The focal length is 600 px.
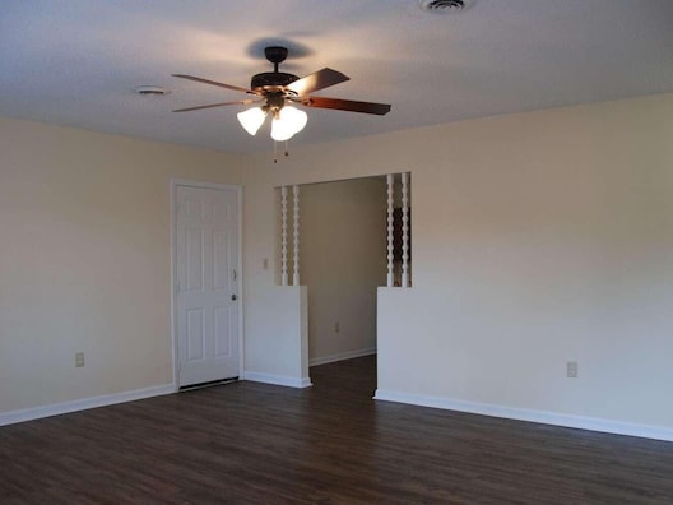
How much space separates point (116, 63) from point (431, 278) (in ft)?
9.97

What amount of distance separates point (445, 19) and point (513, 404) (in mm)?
3136

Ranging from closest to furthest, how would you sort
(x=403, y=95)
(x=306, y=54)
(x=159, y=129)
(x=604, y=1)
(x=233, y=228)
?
1. (x=604, y=1)
2. (x=306, y=54)
3. (x=403, y=95)
4. (x=159, y=129)
5. (x=233, y=228)

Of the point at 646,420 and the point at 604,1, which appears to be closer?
the point at 604,1

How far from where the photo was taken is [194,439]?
4334 millimetres

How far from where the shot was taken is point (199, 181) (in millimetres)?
6171

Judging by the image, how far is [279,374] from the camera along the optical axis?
6.26 meters

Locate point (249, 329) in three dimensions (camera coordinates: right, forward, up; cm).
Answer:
(-94, 651, -83)

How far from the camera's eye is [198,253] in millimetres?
6167

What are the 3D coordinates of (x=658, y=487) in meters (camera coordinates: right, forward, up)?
(1.78, 3.35, -1.30)

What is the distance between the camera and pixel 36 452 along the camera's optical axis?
4075 mm

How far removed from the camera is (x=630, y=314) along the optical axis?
4332 mm

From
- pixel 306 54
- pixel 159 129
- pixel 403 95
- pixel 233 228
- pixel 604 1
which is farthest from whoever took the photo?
pixel 233 228

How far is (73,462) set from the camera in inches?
152

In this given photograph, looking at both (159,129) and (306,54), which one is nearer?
(306,54)

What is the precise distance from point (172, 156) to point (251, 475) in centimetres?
345

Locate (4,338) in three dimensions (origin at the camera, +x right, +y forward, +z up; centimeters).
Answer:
(-261, 475, -68)

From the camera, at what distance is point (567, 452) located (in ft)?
13.0

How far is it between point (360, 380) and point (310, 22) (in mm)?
4199

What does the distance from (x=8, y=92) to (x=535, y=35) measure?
3.39m

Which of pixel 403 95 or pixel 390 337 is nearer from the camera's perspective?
pixel 403 95

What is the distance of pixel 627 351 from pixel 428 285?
165 centimetres

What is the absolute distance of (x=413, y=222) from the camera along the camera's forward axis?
5346mm
